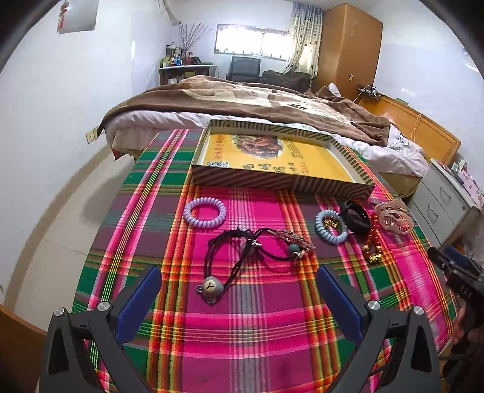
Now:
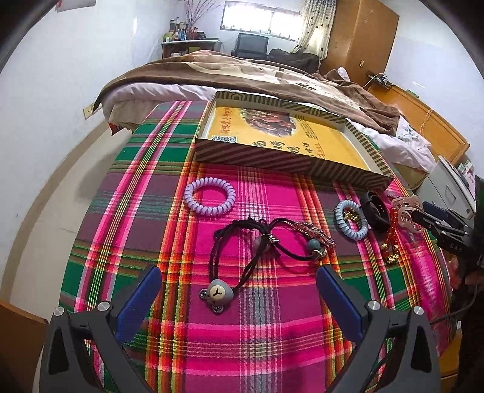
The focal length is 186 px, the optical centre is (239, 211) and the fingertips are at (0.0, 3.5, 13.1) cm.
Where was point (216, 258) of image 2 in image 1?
[210, 261]
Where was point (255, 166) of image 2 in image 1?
[244, 186]
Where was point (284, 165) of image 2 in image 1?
[270, 183]
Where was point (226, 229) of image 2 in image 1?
[218, 238]
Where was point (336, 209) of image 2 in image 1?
[316, 218]
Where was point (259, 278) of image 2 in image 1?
[246, 277]
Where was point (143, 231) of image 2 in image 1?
[150, 241]
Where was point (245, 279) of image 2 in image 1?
[233, 277]
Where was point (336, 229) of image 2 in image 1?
[316, 235]
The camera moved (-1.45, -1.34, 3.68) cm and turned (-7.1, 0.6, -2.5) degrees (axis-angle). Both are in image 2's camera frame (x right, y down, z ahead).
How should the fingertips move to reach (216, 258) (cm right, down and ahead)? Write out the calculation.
Match in image 1: (210, 261)
Lens distortion: small
With the camera's turn undone = (210, 261) rotated by (7.1, -0.6, 2.5) degrees = (207, 236)
Parallax in y = 236 − 258 = -22 px
Pixels from centre = 236 − 211 = 25 px
Depth = (focal length × move down − pixels from centre × move ahead) ÷ parallax = (186 × (-1.34) − 25 × 3.68) ÷ (-22) = (-249.24 − 92) ÷ (-22) = -341.24 ÷ (-22) = 15.5 cm
Right of the camera = (x − centre x) × depth ÷ focal length = (216 − 239) × 15.5 ÷ 186 = -1.9 cm
Down from the camera = (y − centre y) × depth ÷ focal length = (258 − 211) × 15.5 ÷ 186 = 3.9 cm
From the fingertips = (right, down, depth) − fingertips = (-1.9, 3.9, 15.5) − (0.0, 3.5, 13.1) = (-1.9, 0.4, 2.4) cm
Between the fingers? no
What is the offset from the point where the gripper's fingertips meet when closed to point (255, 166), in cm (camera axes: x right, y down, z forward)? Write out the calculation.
Match in image 1: (244, 186)
Lens distortion: too large to triangulate
Depth ≈ 23.6 cm
Right of the camera ≈ 2.1 cm
Down from the camera ≈ -5.9 cm
From the fingertips = (right, down, depth) − fingertips = (2.1, -5.9, 23.6) − (0.0, 3.5, 13.1) = (2.1, -9.4, 10.5) cm
Between the fingers? no
